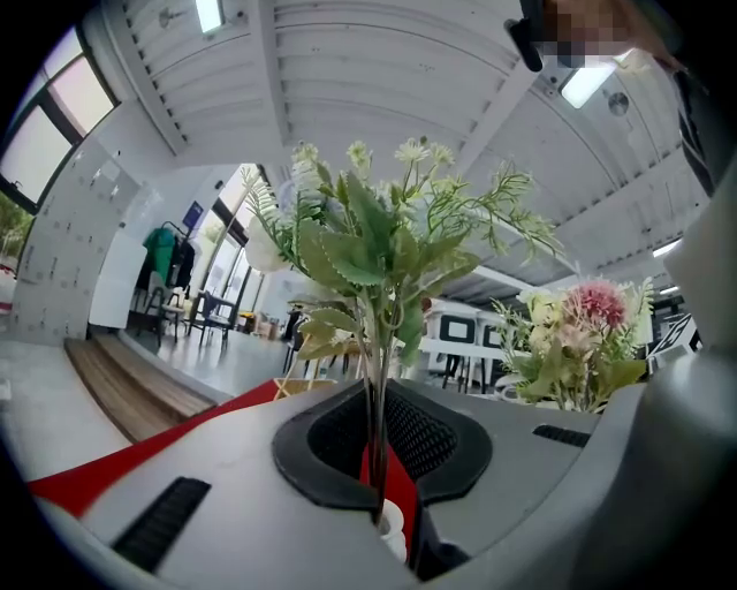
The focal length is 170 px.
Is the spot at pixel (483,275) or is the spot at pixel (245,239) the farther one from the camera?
The spot at pixel (245,239), it's more distant.
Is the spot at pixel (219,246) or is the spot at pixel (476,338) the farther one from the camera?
The spot at pixel (219,246), it's more distant.
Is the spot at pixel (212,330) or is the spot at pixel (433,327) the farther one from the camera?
The spot at pixel (212,330), it's more distant.
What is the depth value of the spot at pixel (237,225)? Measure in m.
Its depth is about 3.45 metres.
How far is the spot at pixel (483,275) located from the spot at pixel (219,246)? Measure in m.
roughly 4.65 metres
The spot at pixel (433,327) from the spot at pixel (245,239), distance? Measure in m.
They're about 5.01 metres apart.
